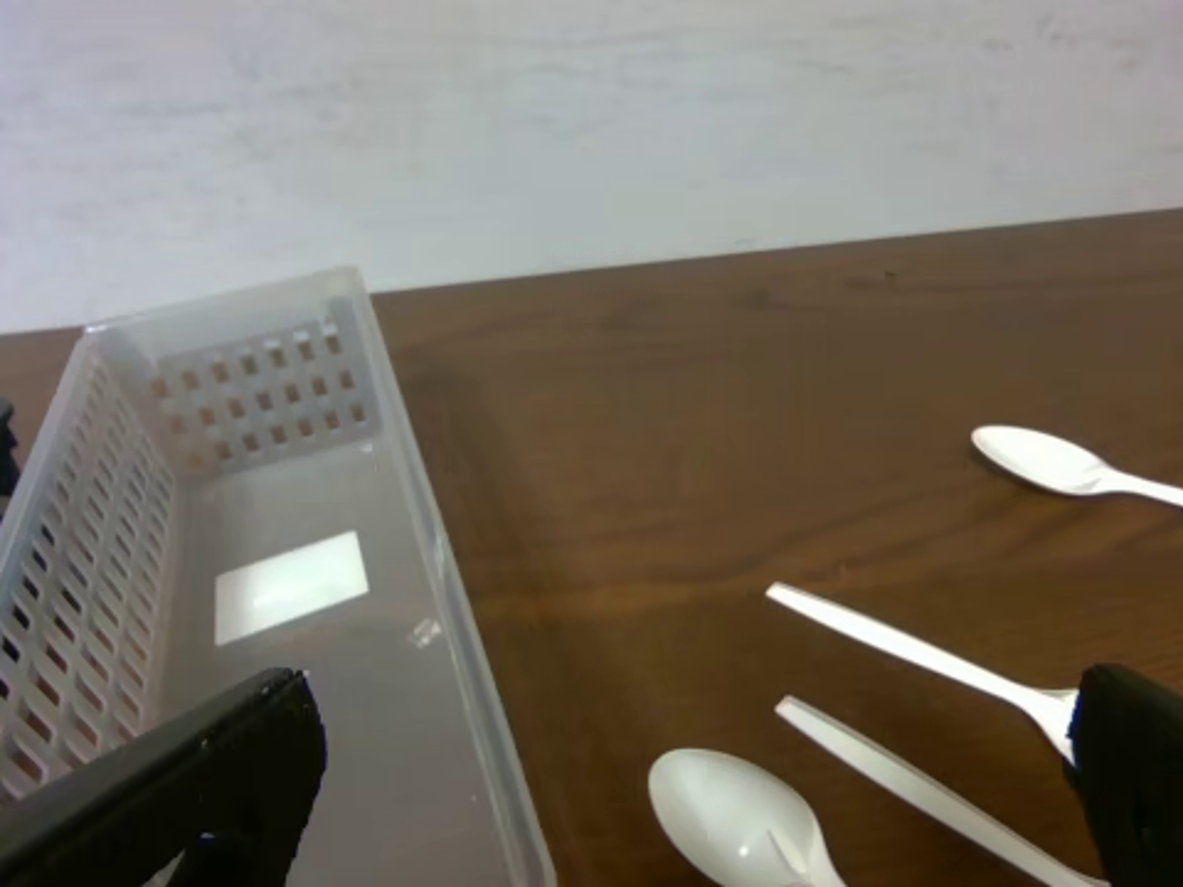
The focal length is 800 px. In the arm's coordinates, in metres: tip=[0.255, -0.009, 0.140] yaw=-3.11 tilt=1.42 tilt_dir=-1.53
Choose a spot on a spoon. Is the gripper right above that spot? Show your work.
Spoon: pixel (740, 824)
Going straight down, the gripper lands: below the image
Gap right in the image ≈ 0.002 m
Gap up in the image ≈ 0.079 m
Image right, in the arm's axes = (cos(yaw), sin(yaw)) = (cos(-3.11), sin(-3.11)) = (-1.000, -0.032)
Image up, in the arm's axes = (-sin(yaw), cos(yaw)) = (0.032, -1.000)
Move = gap right · image right + gap up · image up = 0.002 · (-1.000, -0.032) + 0.079 · (0.032, -1.000) = (0.001, -0.079) m
New position = tip + move = (0.255, -0.009) + (0.001, -0.079) = (0.256, -0.088) m
Length of the move = √(0.001² + (-0.079)²) = 0.079 m
Lined up (within 0.02 m)? 0.079 ≥ 0.02, so no
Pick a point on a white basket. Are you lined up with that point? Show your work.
White basket: pixel (225, 457)
Going straight down, the gripper lands: below the image
Gap right in the image ≈ -0.248 m
Gap up in the image ≈ 0.274 m
Image right, in the arm's axes = (cos(yaw), sin(yaw)) = (cos(-3.11), sin(-3.11)) = (-1.000, -0.032)
Image up, in the arm's axes = (-sin(yaw), cos(yaw)) = (0.032, -1.000)
Move = gap right · image right + gap up · image up = -0.248 · (-1.000, -0.032) + 0.274 · (0.032, -1.000) = (0.257, -0.266) m
New position = tip + move = (0.255, -0.009) + (0.257, -0.266) = (0.512, -0.275) m
Length of the move = √(0.257² + (-0.266)²) = 0.370 m
Lined up (within 0.02 m)? 0.370 ≥ 0.02, so no
